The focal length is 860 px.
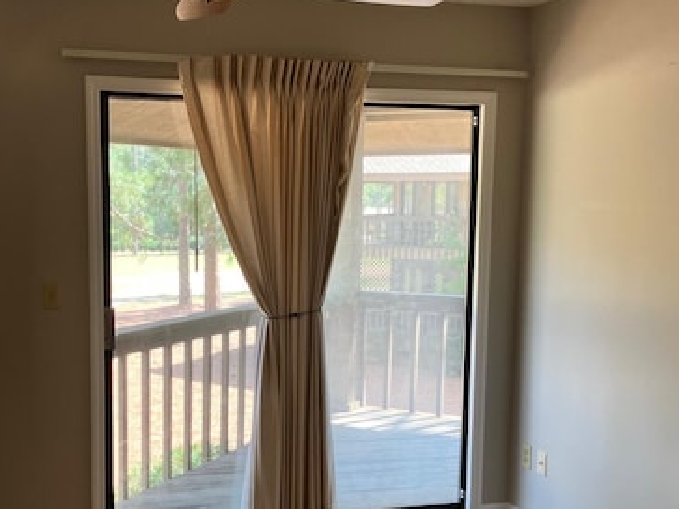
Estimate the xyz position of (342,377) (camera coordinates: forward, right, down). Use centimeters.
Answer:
(394, 1, 57)

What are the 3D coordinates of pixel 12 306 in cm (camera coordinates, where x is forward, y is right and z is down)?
(331, -131, 21)

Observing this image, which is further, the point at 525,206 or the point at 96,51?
the point at 525,206

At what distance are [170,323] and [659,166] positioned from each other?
78.9 inches

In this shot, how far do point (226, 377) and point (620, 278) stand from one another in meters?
1.68

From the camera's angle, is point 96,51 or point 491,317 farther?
point 491,317

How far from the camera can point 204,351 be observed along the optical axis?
370 cm

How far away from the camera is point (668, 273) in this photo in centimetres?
323

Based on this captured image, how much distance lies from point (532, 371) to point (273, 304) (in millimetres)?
1263

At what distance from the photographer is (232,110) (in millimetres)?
3468

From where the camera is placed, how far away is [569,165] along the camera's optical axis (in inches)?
148

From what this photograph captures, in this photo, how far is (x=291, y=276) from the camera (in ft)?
11.8

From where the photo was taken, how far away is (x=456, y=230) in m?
4.05

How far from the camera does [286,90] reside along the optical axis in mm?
3552

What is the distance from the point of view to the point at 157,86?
346 centimetres

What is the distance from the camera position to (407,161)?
13.0ft

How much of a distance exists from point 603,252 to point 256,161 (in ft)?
4.71

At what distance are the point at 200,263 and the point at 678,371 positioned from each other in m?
1.89

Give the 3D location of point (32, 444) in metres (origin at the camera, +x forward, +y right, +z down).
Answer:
(3.37, -1.26, 0.78)

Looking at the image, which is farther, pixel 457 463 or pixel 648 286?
pixel 457 463

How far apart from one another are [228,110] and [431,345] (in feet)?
4.81
